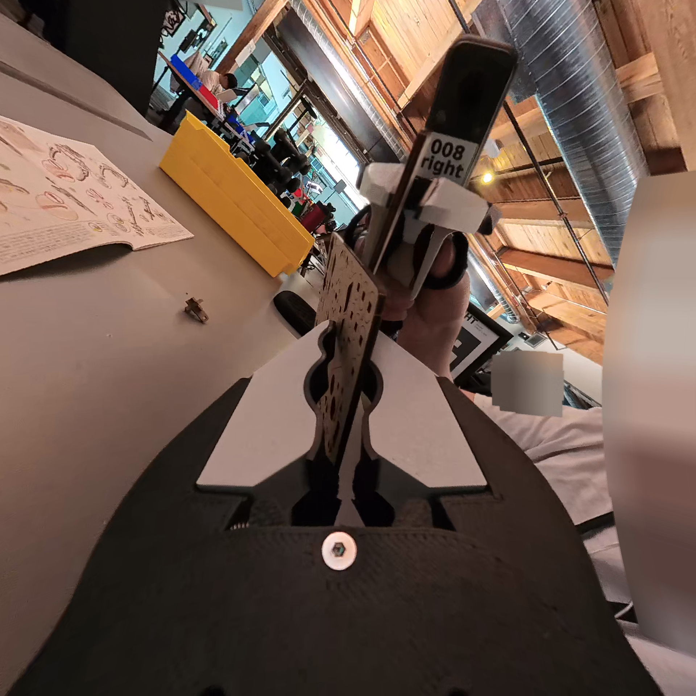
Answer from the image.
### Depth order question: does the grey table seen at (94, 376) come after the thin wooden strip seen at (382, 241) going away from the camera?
Yep.

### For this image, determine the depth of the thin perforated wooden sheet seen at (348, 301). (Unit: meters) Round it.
0.12 meters.

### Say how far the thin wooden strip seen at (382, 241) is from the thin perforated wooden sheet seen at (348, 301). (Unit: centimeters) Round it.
3 centimeters.

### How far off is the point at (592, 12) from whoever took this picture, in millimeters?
1760 millimeters.

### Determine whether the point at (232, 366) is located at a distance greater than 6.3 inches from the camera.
Yep.

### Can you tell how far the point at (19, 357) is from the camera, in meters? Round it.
0.14 meters.

